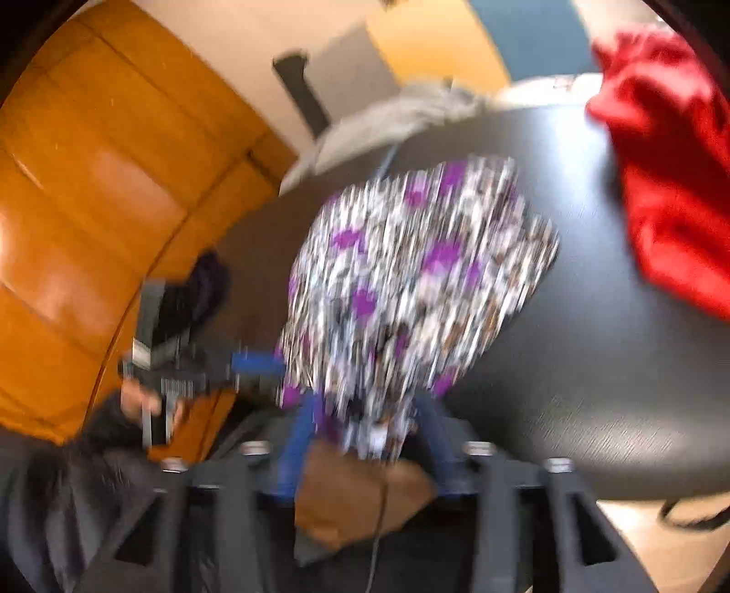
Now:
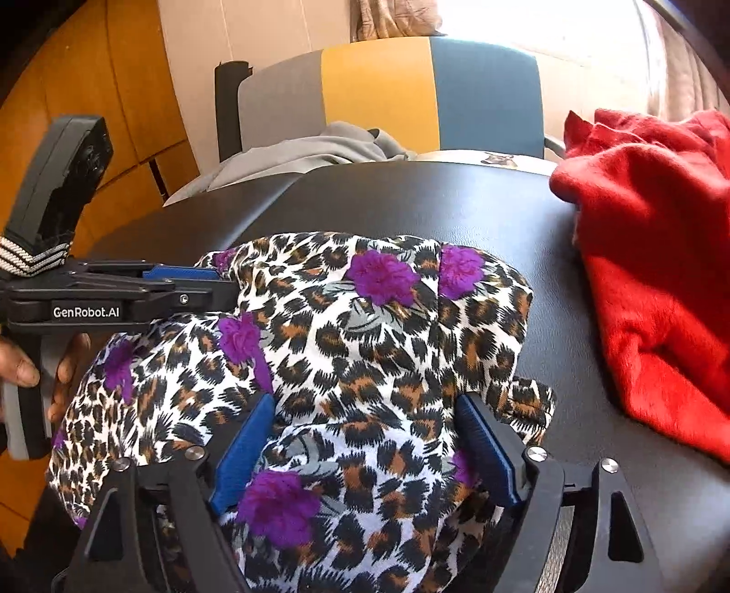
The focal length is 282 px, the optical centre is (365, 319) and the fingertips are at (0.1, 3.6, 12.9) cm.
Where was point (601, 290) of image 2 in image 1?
[628, 193]
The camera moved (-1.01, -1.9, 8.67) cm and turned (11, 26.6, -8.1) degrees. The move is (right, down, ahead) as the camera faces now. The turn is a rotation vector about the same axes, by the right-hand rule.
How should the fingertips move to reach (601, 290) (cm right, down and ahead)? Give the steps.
In image 1: (628, 193)
Lens distortion: too large to triangulate
Estimated depth ≈ 13.0 cm
Right of the camera ≈ 14.9 cm
Down from the camera ≈ -1.8 cm
From the fingertips = (right, down, depth) - fingertips = (14.9, -1.8, 13.0) - (0.1, 3.6, 12.9) = (14.8, -5.4, 0.1) cm
Between the fingers? no
